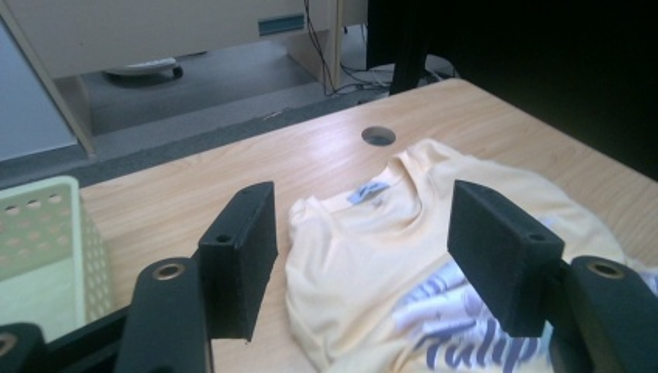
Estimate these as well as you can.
Say whether the point at (357, 83) sits closer to the lens than the point at (531, 185) does. (Y/N)
Answer:
N
Estimate how far from the lens the point at (287, 311) is. A rough figure will do. Don't use digits.
Answer:
twenty-nine centimetres
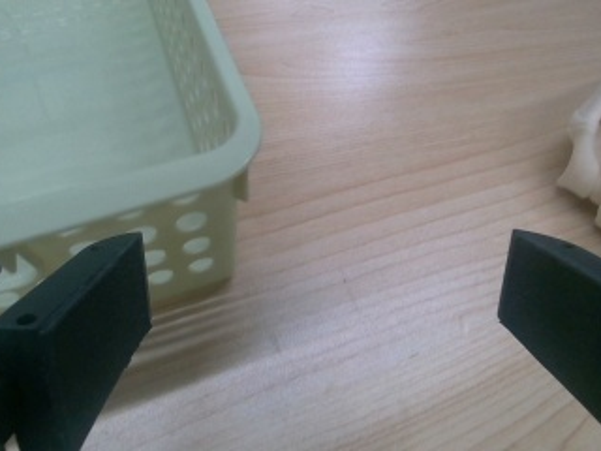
Say whether the point at (222, 260) sits closer to the lens than the point at (215, 53) does. (Y/N)
Answer:
N
Estimate how far from the lens the point at (145, 25) is. A rough figure will do. Don't use digits.
Answer:
twenty-six centimetres
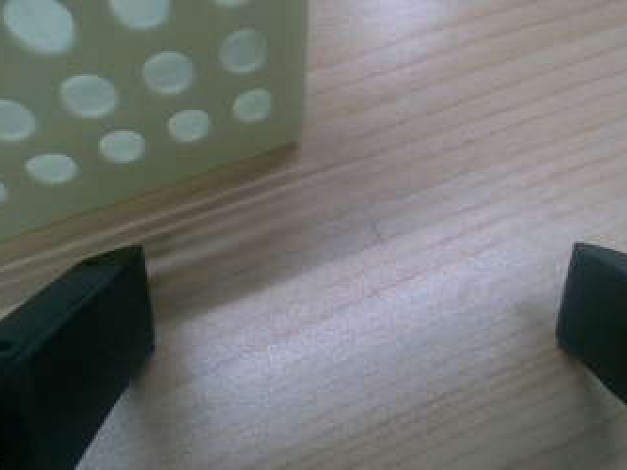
Say whether the point at (14, 140) sits closer to the lens than the point at (249, 263) does. (Y/N)
Answer:
Y
Estimate how far from the lens the point at (220, 382) is. A rough figure will do. Don't use digits.
Answer:
nine centimetres
